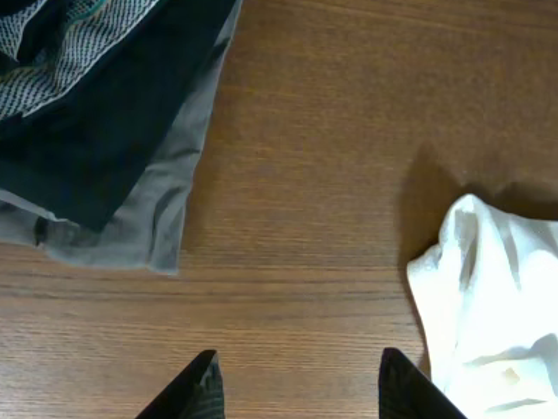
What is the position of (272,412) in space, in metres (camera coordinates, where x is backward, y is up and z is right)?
(-0.273, -0.121, -0.004)

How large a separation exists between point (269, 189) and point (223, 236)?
0.120ft

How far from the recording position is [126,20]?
6.42 inches

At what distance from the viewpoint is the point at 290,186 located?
255 mm

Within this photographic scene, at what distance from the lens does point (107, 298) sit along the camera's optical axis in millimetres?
257

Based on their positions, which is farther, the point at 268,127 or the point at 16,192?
the point at 268,127

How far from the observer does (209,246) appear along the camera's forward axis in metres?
0.257

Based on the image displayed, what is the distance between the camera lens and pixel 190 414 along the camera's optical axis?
0.070m

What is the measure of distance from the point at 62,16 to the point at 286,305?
17.8 centimetres

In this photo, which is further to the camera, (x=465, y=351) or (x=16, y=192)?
(x=465, y=351)

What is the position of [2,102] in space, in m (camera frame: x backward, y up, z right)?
(-0.161, 0.037, -0.094)

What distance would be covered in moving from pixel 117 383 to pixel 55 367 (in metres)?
0.035

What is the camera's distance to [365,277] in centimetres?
26.4

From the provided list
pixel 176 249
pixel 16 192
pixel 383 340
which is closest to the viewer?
pixel 16 192

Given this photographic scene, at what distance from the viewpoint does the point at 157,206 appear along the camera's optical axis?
0.221 metres

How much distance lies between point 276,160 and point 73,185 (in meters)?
0.109

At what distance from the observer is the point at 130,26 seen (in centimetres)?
16.4

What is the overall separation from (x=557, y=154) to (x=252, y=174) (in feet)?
0.589

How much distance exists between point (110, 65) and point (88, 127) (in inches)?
0.95

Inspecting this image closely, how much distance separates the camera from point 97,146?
0.175 meters

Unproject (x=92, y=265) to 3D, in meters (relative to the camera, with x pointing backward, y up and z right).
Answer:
(-0.220, -0.027, -0.088)

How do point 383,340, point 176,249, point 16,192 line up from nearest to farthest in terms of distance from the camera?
point 16,192 → point 176,249 → point 383,340
